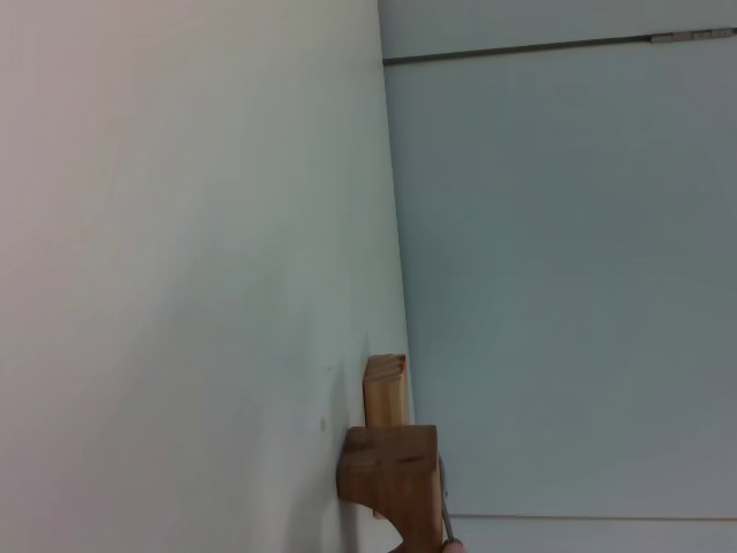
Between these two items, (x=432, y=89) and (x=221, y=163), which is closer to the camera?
(x=221, y=163)

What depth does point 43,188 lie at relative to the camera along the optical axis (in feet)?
0.222

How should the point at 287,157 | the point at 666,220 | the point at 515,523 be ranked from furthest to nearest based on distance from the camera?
the point at 515,523 → the point at 666,220 → the point at 287,157

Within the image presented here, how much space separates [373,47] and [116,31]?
321mm

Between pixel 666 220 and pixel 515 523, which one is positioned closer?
pixel 666 220

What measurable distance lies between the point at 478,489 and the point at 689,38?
0.380m

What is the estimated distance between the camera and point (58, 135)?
7.0 cm

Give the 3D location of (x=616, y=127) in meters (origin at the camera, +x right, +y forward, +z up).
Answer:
(0.161, 0.445, 0.096)

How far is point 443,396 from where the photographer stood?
55.9 cm

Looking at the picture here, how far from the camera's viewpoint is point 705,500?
57.9 cm

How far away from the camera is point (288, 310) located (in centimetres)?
16.2

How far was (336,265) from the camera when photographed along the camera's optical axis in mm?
230

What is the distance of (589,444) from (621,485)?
52 mm

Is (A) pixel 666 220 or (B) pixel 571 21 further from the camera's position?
(A) pixel 666 220

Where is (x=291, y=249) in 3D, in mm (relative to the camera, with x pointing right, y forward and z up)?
(-17, 169, 7)

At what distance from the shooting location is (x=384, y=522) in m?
0.322

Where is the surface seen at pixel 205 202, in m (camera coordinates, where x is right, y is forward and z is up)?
(-0.024, 0.111, 0.012)

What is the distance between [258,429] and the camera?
134 millimetres

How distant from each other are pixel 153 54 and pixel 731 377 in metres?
0.531

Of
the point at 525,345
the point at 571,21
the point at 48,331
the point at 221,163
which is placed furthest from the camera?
the point at 525,345

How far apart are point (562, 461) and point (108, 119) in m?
0.555

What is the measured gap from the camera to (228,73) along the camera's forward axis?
0.414 ft

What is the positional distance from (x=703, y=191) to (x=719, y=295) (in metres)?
0.080
